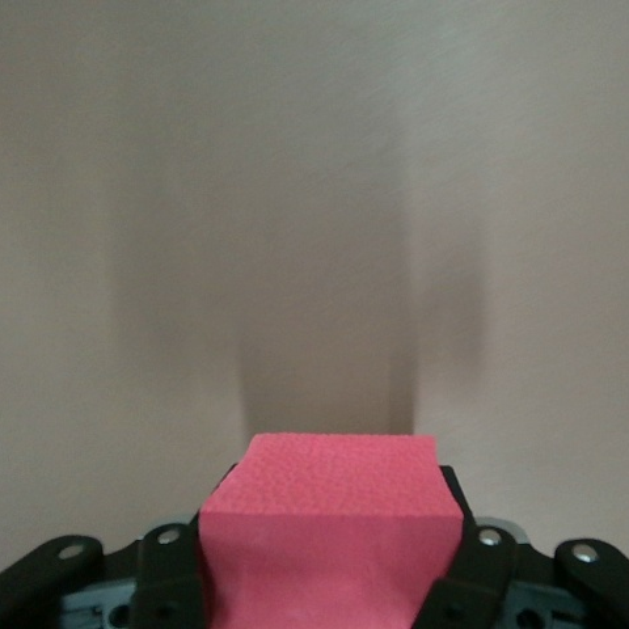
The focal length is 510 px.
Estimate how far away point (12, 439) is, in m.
0.207
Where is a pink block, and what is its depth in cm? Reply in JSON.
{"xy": [330, 531], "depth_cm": 11.1}
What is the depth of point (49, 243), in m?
0.202
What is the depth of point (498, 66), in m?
0.194
